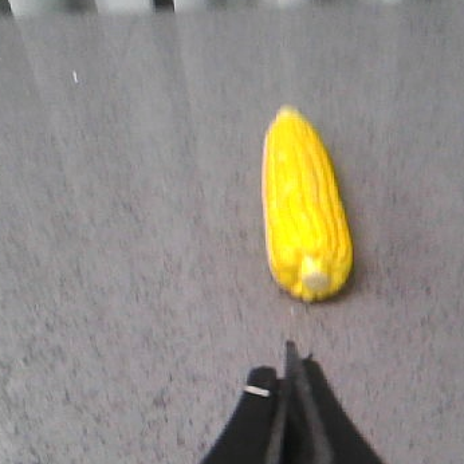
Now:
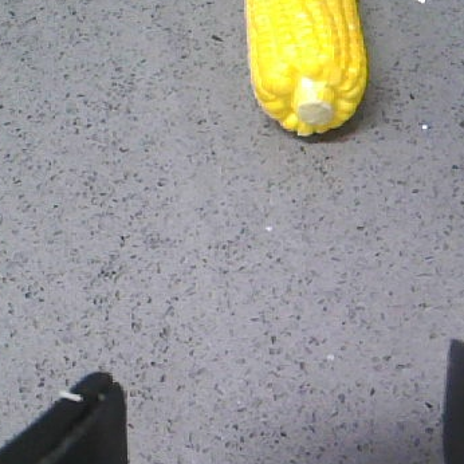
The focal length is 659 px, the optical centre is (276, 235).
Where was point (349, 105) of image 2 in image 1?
[340, 277]
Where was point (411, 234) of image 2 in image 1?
[391, 369]
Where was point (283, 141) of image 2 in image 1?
[292, 304]
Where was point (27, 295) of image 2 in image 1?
[97, 420]
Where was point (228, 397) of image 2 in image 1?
out of view
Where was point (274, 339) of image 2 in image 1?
hidden
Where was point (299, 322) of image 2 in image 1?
hidden
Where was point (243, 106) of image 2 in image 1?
[262, 280]
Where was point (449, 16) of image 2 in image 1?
[414, 217]
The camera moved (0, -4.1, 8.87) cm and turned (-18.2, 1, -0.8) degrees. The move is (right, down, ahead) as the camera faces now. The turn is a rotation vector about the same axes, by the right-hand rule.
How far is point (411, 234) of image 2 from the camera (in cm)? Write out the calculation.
In image 1: (391, 369)
Lens distortion: small
With the camera's turn undone = (391, 369) rotated by (18.2, -1, 0.8) degrees = (377, 159)
Parallax in y = 159 - 234 = -75 px
Pixels from centre = 159 - 235 = -76 px
Depth = (focal length * move down - pixels from centre * move ahead) / parallax = (659 * (-4.1) - (-76) * 8.87) / (-75) = (-2701.9 - (-674.12)) / (-75) = -2027.78 / (-75) = 27.0 cm
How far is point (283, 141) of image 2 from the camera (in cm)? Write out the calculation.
In image 1: (292, 304)
Lens distortion: small
With the camera's turn undone = (292, 304) rotated by (18.2, -1, 0.8) degrees = (281, 92)
Parallax in y = 92 - 141 = -49 px
Pixels from centre = 92 - 235 = -143 px
Depth = (focal length * move down - pixels from centre * move ahead) / parallax = (659 * (-4.1) - (-143) * 8.87) / (-49) = (-2701.9 - (-1268.41)) / (-49) = -1433.49 / (-49) = 29.3 cm
